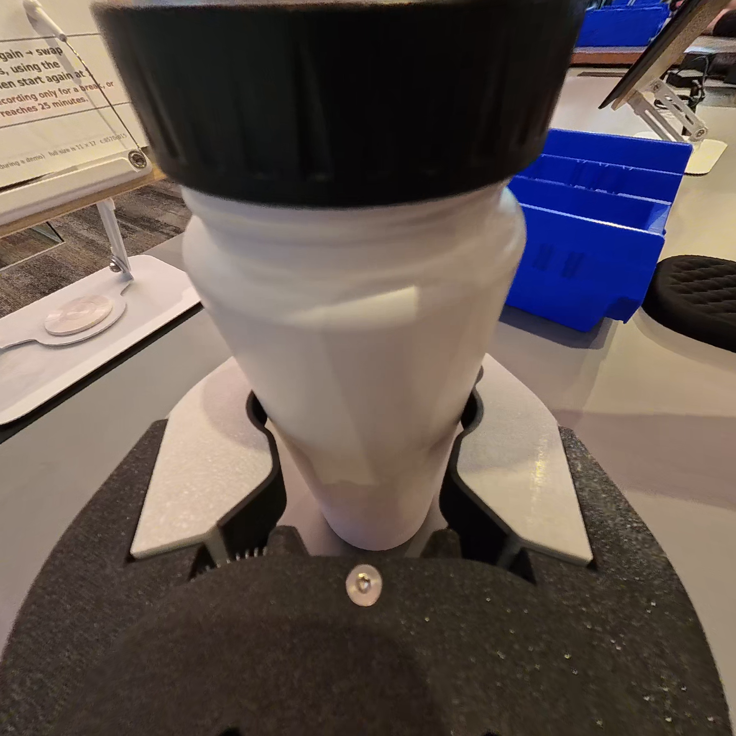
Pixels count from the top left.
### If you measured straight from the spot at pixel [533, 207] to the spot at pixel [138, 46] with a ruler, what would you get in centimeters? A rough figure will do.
About 27 centimeters.

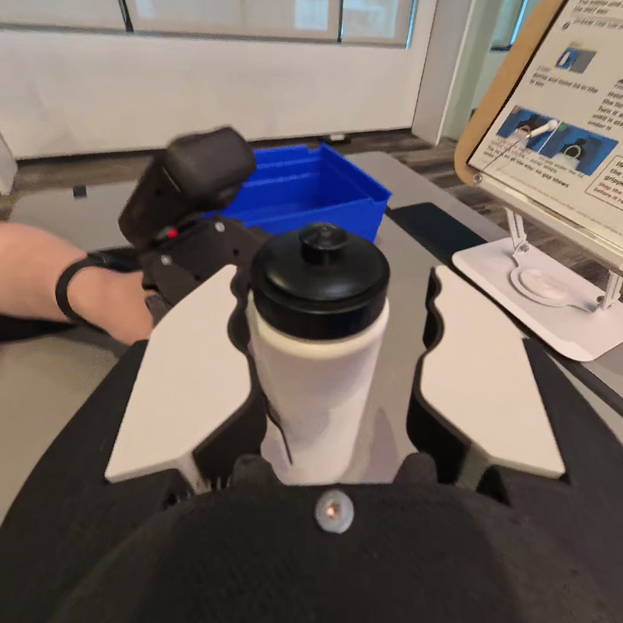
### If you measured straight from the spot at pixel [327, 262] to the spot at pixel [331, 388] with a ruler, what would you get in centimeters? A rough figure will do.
About 6 centimeters.

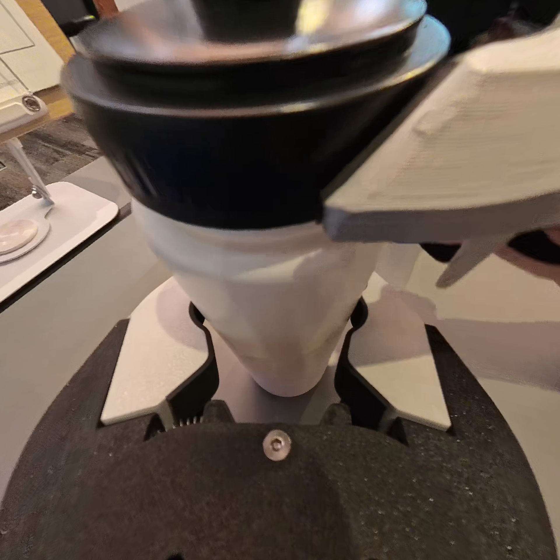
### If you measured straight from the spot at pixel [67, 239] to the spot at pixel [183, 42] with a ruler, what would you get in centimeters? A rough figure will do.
About 38 centimeters.

